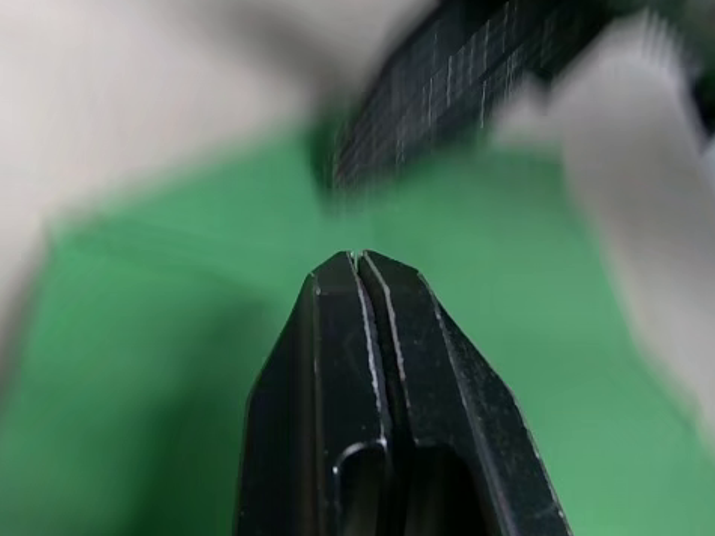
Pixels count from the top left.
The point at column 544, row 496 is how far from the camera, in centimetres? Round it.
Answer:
6 centimetres.
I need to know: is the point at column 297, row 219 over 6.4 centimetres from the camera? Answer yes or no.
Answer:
Yes.
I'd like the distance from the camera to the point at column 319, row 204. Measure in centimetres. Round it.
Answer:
15 centimetres.
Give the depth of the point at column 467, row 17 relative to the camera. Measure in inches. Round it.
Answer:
6 inches.
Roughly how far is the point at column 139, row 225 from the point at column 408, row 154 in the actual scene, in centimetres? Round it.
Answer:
6 centimetres.
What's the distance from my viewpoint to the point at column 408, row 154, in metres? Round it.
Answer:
0.14 metres.
